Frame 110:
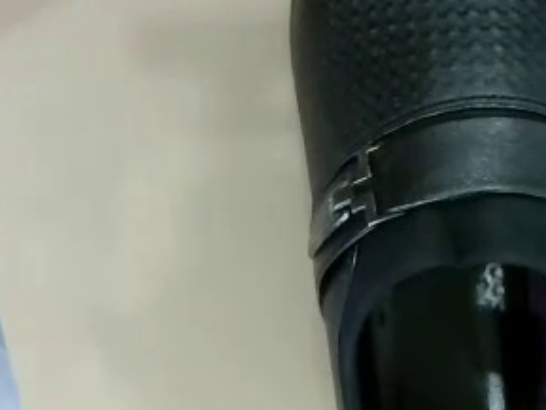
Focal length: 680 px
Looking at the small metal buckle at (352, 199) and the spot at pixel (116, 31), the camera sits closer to the small metal buckle at (352, 199).
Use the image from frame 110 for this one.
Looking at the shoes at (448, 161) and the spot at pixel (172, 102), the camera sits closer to the shoes at (448, 161).
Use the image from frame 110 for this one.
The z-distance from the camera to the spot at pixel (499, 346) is 0.206 metres.
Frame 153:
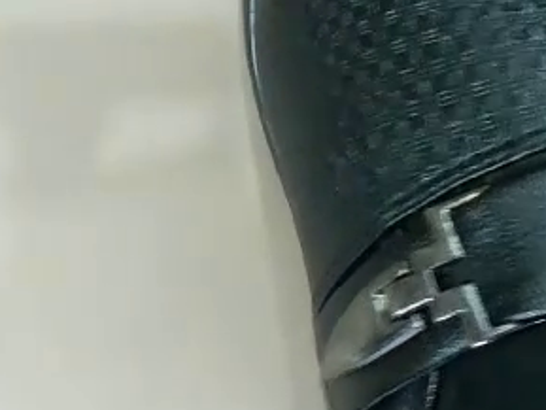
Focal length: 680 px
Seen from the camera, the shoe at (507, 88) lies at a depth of 0.107 metres.
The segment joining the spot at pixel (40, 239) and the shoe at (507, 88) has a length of 0.113 metres.
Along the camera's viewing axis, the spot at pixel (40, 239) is 0.161 metres out.
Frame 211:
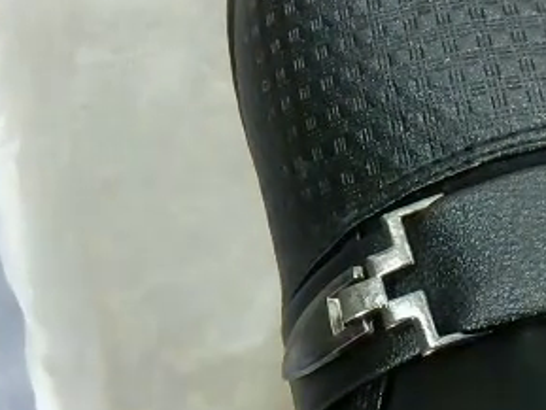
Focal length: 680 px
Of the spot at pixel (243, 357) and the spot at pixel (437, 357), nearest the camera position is the spot at pixel (437, 357).
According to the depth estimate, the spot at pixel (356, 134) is 0.113 metres from the camera.
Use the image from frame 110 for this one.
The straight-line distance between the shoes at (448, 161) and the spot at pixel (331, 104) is 0.048 metres.
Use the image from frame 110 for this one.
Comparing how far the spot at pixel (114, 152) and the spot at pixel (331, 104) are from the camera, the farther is the spot at pixel (114, 152).
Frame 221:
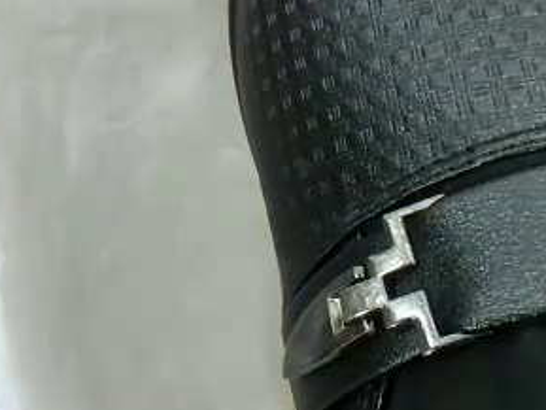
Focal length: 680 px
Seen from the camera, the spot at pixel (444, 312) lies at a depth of 0.098 metres.
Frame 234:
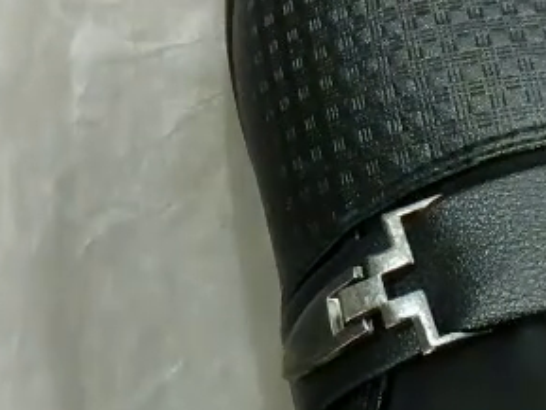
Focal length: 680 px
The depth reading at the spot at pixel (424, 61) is 0.113 metres.
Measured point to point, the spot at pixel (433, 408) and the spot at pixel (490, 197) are 0.034 metres apart.
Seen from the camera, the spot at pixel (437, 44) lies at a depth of 0.113 metres.
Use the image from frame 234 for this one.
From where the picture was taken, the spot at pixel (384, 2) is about 0.117 metres away.
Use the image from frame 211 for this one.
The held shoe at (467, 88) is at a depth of 0.106 metres.
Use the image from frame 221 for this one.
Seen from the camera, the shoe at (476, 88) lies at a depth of 0.108 metres.
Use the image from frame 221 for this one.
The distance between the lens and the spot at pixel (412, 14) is 0.113 metres.
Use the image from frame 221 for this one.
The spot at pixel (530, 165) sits 0.102 metres from the camera.
